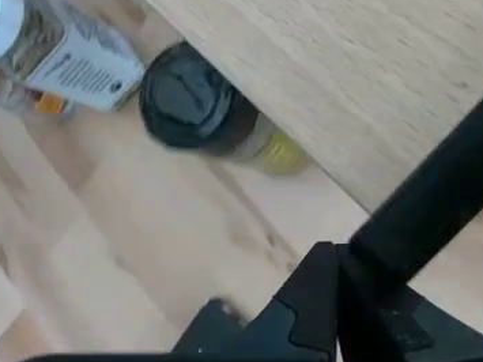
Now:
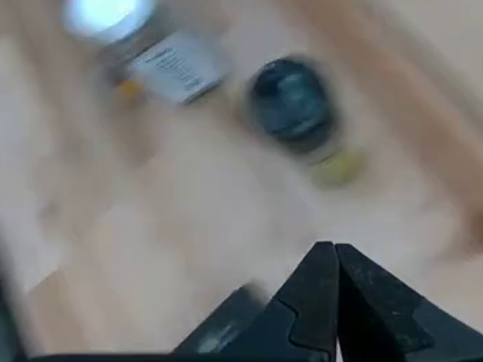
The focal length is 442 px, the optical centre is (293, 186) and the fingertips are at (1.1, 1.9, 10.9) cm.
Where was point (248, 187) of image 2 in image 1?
[195, 191]
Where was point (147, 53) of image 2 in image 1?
[44, 64]
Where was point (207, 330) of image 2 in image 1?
[191, 340]
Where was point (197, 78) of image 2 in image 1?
[116, 78]
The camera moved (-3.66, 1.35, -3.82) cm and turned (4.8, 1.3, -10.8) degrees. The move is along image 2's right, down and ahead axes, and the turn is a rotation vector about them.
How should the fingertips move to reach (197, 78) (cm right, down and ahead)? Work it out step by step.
In image 1: (116, 78)
Lens distortion: small
Without the rotation = (116, 78) rotated by (-4.8, -1.3, 10.8) degrees = (128, 84)
Shift in x = 128 - 197 = -69 px
Pixels from centre = 128 - 293 = -165 px
Depth = (focal length × move right - pixels from centre × move ahead) / shift = (442 × (-3.66) - (-165) × (-3.82)) / (-69) = (-1617.72 - 630.3) / (-69) = -2248.02 / (-69) = 32.6 cm
Right of the camera = (x - centre x) × depth / focal length = (197 - 293) × 32.6 / 442 = -7.1 cm
Down from the camera = (y - centre y) × depth / focal length = (78 - 186) × 32.6 / 442 = -8.0 cm
From the fingertips = (right, down, depth) - fingertips = (-7.1, -8.0, 32.6) - (1.1, 1.9, 10.9) = (-8.2, -9.9, 21.7) cm
Between the fingers? no
